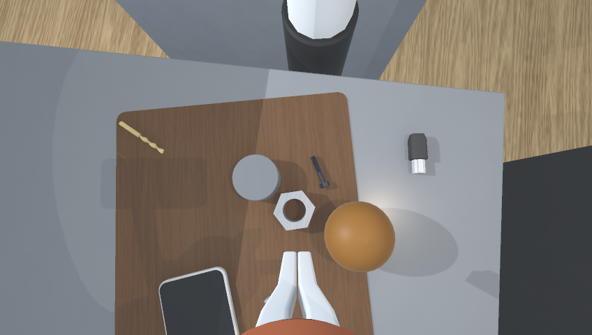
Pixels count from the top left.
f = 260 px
The plug is located 19.0 cm from the end effector's fingertips.
The drill bit at (139, 135) is located 24.8 cm from the end effector's fingertips.
The bolt is located 13.4 cm from the end effector's fingertips.
The spot at pixel (475, 214) is located 22.9 cm from the end effector's fingertips.
